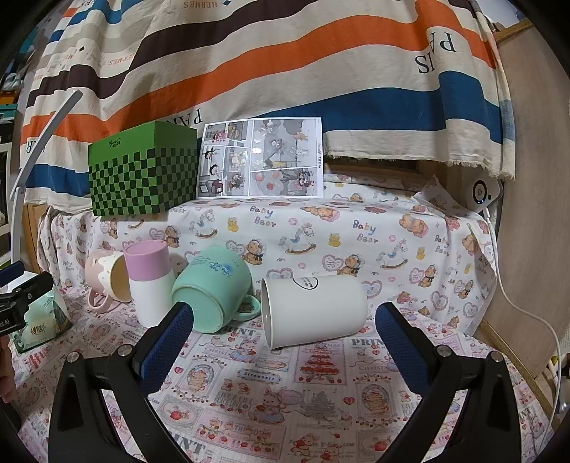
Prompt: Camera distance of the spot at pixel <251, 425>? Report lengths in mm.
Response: It's roughly 135mm from the lens.

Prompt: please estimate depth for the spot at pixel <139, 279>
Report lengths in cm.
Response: The spot at pixel <139, 279> sits about 22.9cm away.

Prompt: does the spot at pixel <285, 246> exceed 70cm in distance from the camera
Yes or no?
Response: no

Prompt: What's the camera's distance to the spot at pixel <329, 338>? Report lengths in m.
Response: About 0.238m.

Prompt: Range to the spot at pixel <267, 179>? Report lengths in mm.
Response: The depth is 365mm.

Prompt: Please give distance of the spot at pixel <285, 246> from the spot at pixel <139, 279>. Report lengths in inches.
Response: Roughly 7.7in.

